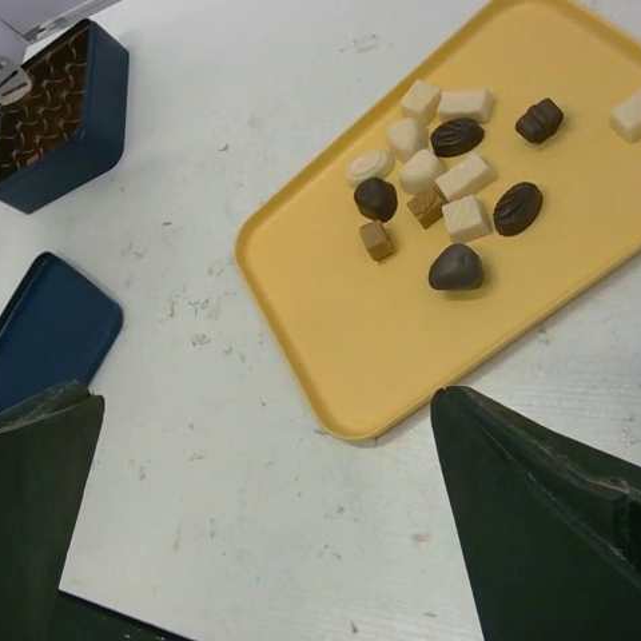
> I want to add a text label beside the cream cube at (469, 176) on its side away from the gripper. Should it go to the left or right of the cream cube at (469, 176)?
right
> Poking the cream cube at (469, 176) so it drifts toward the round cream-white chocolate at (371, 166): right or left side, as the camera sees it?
right
